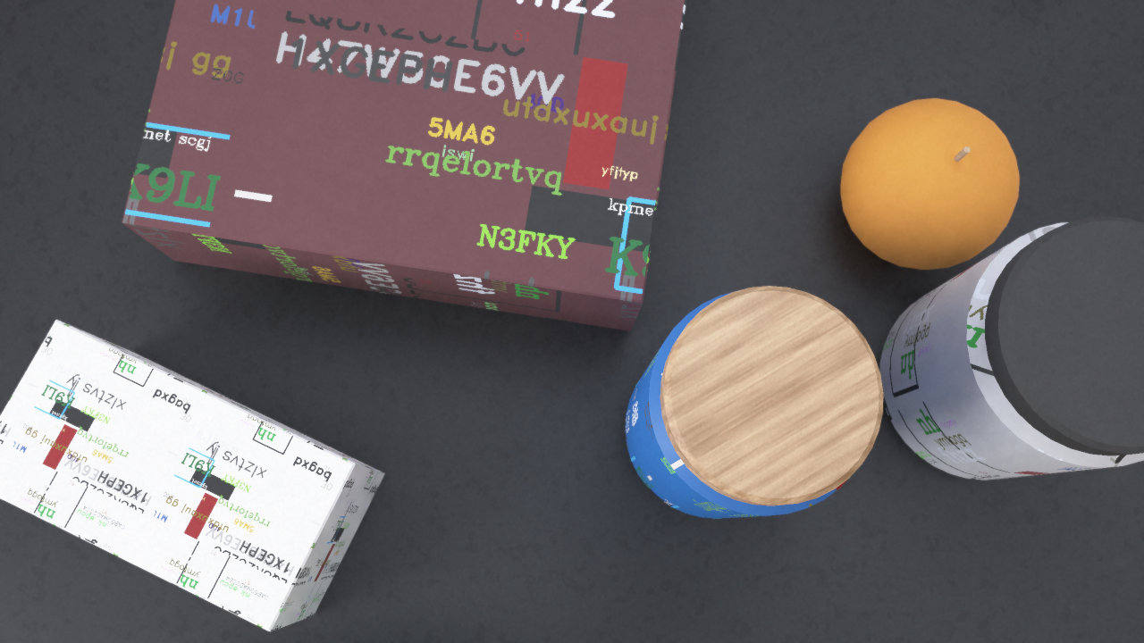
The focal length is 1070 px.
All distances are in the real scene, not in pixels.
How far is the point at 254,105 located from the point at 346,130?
0.125 ft

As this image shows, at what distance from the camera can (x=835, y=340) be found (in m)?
0.338

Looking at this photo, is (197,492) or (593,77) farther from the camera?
(593,77)

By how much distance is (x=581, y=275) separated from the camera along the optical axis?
413 mm

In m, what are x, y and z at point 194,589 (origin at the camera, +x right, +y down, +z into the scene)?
(-0.132, 0.094, 0.375)

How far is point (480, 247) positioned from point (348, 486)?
103mm

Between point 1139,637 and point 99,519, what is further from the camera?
point 1139,637

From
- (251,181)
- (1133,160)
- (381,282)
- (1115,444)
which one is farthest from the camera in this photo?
(1133,160)

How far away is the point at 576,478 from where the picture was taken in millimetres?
459

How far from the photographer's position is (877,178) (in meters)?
0.431

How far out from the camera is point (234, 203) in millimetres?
415

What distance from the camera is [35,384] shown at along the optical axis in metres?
0.387

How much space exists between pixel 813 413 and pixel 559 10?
201mm

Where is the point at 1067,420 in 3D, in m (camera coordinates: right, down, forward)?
(0.159, 0.032, 0.343)

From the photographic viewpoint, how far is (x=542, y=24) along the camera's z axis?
1.418ft

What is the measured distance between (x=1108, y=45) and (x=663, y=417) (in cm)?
31.8

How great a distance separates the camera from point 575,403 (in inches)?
18.30

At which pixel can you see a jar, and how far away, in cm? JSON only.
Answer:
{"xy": [755, 405], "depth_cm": 33.3}
